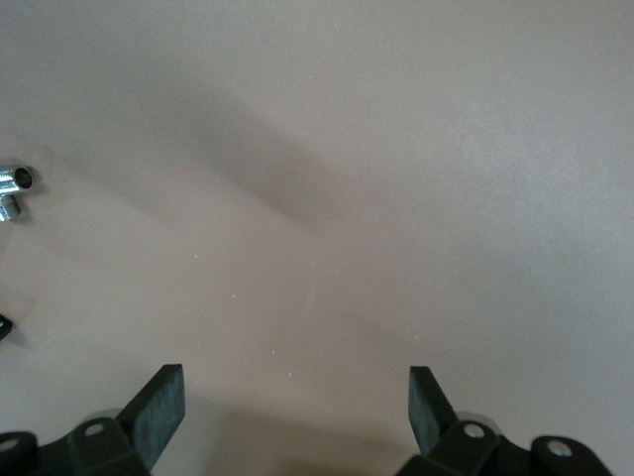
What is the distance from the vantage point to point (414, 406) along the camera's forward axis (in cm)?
14.2

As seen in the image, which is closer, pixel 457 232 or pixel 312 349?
pixel 457 232

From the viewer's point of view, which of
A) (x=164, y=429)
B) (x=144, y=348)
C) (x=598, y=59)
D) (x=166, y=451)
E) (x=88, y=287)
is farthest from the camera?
(x=166, y=451)

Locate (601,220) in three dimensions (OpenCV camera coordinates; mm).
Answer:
(190, -15, 257)

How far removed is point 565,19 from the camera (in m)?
0.214

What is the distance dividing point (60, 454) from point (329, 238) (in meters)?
0.199

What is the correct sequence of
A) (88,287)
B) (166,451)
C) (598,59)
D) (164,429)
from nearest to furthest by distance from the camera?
(164,429), (598,59), (88,287), (166,451)

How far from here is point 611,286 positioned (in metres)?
0.275

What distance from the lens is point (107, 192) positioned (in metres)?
0.273

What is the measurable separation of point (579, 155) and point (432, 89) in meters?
0.103

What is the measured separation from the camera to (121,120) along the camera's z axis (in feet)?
0.829

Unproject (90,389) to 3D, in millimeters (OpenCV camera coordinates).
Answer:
(-211, 135, 350)

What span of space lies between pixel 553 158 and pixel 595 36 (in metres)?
0.069

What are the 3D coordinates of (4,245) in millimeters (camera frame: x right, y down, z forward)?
(-246, 2, 296)

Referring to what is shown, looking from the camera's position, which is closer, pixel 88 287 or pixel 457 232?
pixel 457 232

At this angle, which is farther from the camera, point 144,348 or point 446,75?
point 144,348

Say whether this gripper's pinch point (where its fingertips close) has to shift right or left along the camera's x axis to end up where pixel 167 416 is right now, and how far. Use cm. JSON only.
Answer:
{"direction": "left", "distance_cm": 4.4}

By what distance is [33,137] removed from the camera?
0.857 feet

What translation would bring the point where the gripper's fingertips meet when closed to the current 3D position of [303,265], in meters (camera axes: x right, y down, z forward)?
(-0.002, -0.045, 0.121)

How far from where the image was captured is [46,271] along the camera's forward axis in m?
0.303

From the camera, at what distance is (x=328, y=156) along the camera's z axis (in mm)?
252

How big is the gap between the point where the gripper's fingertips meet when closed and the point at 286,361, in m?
0.163

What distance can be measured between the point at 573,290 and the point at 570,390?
3.80 inches

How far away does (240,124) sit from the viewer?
0.248 m

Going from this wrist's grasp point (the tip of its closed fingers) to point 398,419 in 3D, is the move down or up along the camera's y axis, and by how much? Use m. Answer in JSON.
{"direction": "down", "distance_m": 0.095}

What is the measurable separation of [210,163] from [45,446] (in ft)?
0.623

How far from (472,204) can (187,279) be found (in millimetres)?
216
